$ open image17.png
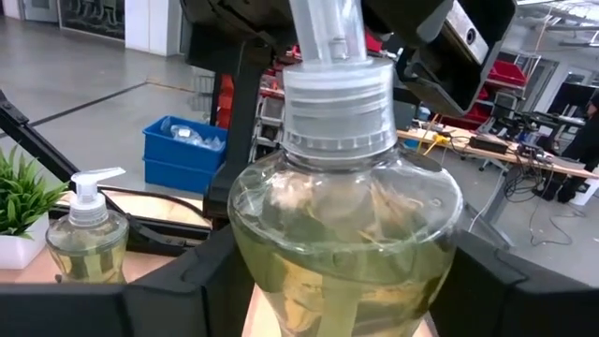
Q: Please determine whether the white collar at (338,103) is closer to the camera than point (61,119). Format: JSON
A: {"answer": true}
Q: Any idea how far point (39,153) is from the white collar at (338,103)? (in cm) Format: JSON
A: {"answer_cm": 52}
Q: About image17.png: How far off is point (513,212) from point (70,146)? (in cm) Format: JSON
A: {"answer_cm": 436}
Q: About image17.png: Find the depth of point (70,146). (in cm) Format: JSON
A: {"answer_cm": 237}
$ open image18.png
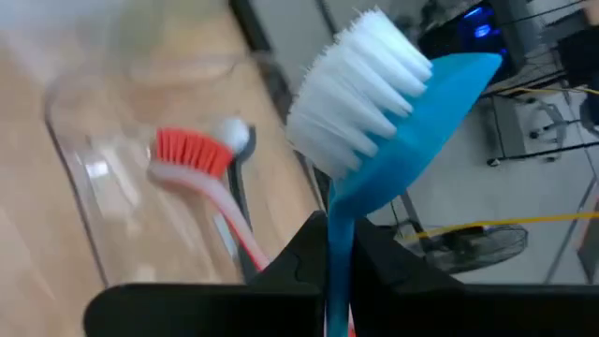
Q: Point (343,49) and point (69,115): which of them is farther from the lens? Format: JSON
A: {"answer": "point (69,115)"}
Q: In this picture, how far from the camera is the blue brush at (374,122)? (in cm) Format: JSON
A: {"answer_cm": 7}
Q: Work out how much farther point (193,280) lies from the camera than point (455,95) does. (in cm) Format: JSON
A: {"answer_cm": 21}
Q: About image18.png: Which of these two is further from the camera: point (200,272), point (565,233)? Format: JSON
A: {"answer": "point (565,233)"}
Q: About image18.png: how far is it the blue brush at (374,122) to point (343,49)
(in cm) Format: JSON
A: {"answer_cm": 2}
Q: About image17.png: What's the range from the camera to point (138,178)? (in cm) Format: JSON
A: {"answer_cm": 218}
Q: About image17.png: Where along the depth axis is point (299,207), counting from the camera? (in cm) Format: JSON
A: {"answer_cm": 7}
